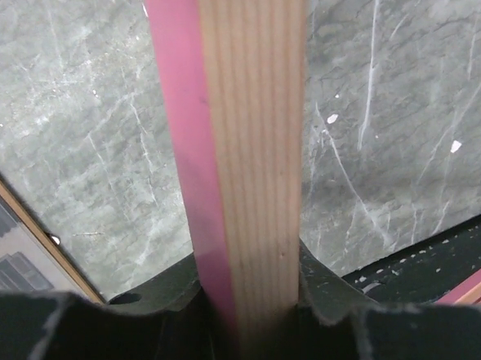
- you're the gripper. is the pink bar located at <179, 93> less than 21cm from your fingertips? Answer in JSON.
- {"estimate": true}
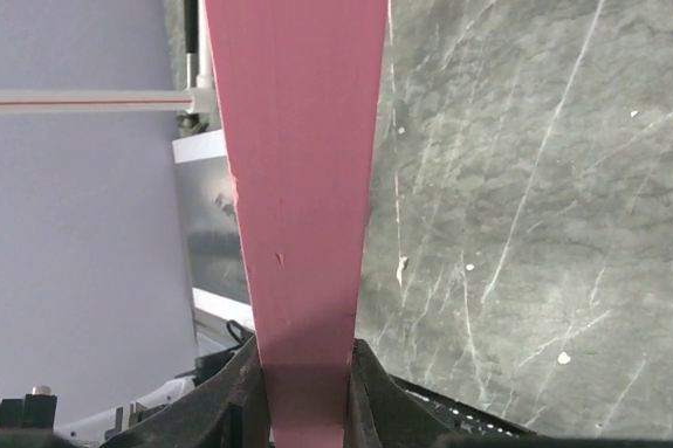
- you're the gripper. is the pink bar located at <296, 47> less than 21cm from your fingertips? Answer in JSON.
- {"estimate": true}
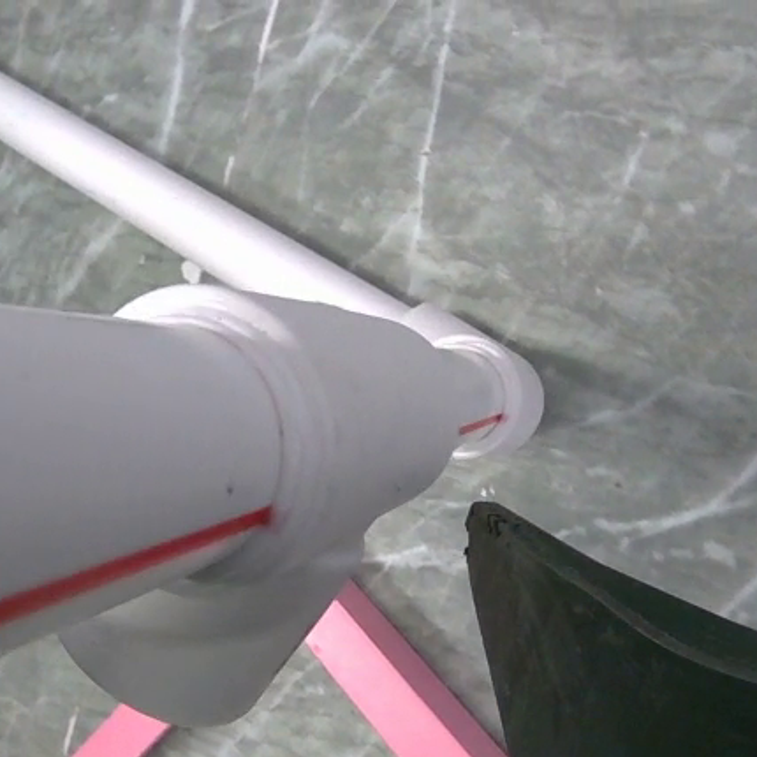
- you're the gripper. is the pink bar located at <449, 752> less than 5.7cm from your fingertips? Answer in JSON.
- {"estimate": false}
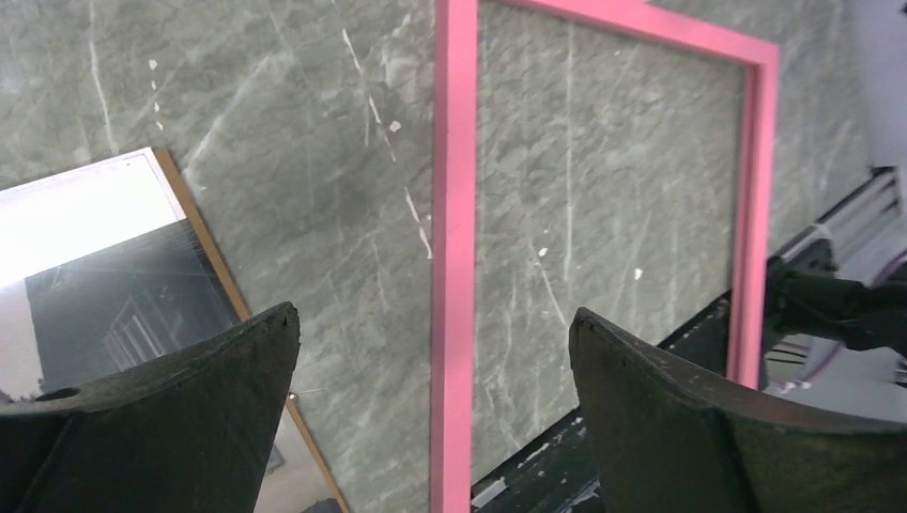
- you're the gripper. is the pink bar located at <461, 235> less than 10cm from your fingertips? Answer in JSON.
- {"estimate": false}
